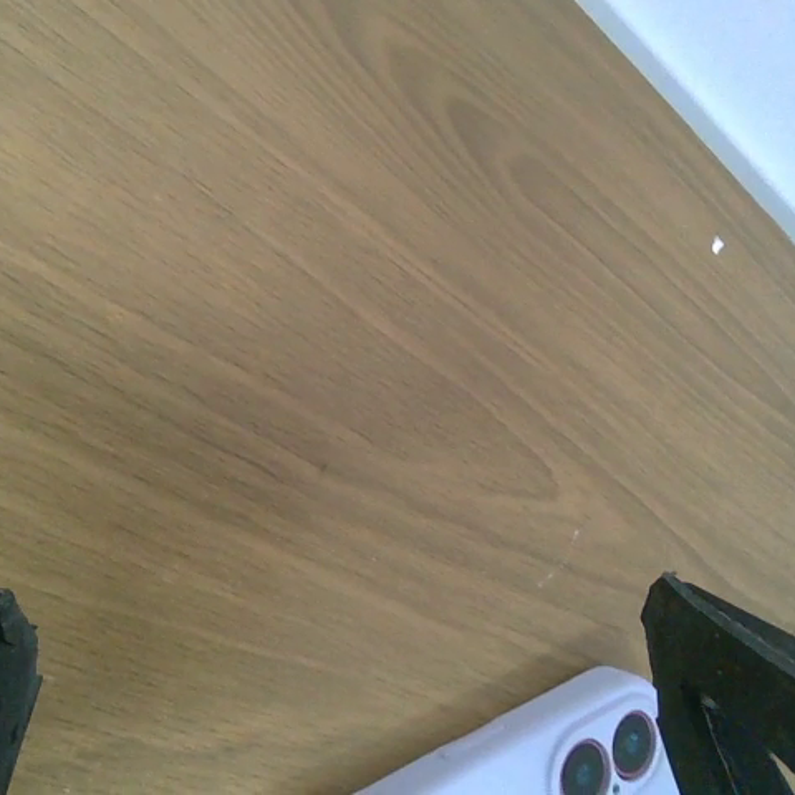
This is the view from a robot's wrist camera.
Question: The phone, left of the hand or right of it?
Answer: right

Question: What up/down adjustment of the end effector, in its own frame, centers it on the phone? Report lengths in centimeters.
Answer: 6.9 cm down

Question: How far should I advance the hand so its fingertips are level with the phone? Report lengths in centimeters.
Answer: 3.1 cm

